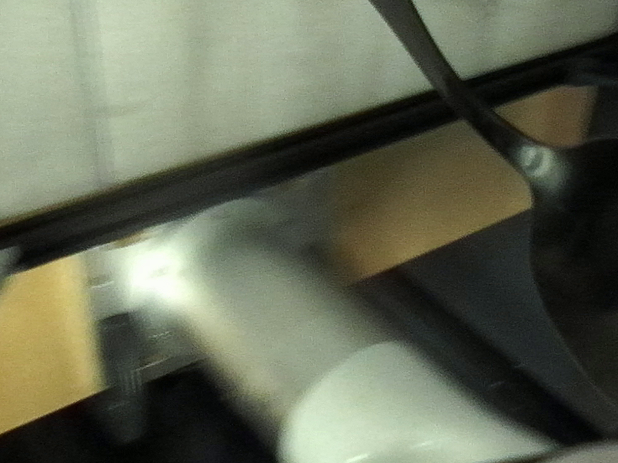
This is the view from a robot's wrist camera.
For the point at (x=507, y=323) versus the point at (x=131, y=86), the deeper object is the point at (x=507, y=323).
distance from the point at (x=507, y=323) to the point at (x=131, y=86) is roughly 59.3 centimetres
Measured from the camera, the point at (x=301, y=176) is 60.3 centimetres away.
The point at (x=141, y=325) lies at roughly 58.0 centimetres from the camera.
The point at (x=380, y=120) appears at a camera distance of 62.8 centimetres.
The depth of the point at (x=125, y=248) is 57.0 centimetres.
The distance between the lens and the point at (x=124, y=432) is 61.6 centimetres.
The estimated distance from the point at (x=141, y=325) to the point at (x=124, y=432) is 8.5 centimetres.
